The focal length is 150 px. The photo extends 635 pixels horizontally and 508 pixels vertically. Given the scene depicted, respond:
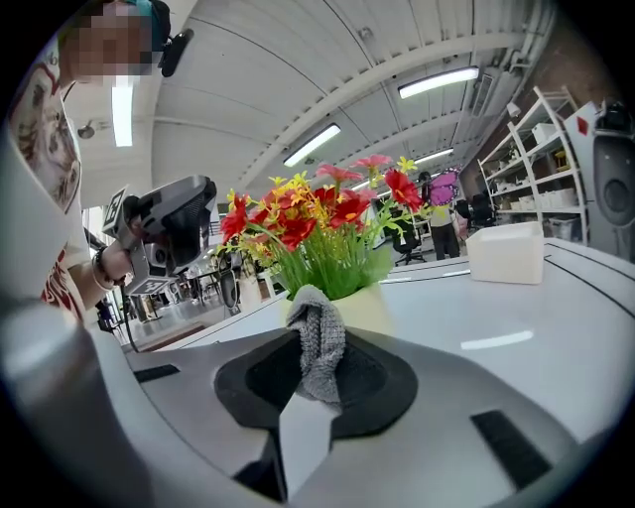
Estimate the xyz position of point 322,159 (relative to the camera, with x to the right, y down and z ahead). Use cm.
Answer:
(6.7, -236.6, 343.2)

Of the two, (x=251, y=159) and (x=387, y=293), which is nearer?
(x=387, y=293)

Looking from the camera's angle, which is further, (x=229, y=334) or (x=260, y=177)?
(x=260, y=177)

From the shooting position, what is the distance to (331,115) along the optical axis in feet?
6.556

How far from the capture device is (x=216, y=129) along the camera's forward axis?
5.105 ft

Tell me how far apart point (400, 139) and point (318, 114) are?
227.9 cm

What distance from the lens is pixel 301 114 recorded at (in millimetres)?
1835

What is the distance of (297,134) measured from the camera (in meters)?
2.065

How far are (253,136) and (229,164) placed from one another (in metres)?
0.863

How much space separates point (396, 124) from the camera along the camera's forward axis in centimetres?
240.7

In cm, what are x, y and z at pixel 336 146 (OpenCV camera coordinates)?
(37.8, -242.9, 299.0)

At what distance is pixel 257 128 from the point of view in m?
1.871

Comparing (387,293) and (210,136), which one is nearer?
(387,293)

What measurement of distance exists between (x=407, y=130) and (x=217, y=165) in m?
4.165

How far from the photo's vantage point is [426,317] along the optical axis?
16.6cm

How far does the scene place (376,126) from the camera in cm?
245.4

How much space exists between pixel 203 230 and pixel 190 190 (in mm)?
69
